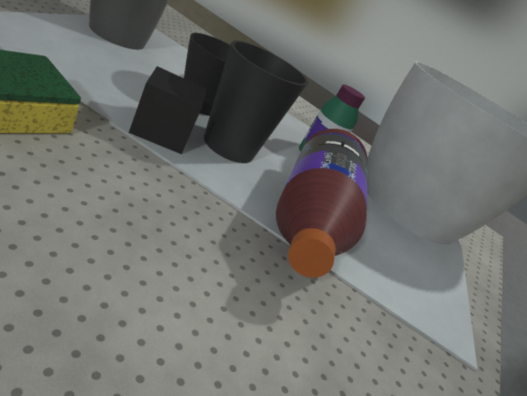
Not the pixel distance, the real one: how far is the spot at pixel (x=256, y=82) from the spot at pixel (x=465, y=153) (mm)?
211
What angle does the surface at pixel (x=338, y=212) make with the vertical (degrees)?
57
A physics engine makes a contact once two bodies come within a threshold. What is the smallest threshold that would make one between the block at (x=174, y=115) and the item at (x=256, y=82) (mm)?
10
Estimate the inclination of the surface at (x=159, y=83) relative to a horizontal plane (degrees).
1
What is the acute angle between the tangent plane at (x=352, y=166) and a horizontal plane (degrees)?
10
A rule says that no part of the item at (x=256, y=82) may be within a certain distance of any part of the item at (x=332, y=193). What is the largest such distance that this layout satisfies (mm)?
33
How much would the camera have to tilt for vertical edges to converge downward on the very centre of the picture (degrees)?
62
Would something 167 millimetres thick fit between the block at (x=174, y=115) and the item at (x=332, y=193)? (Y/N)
N
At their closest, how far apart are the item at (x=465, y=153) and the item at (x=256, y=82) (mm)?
117
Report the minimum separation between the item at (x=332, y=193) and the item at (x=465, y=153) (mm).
44
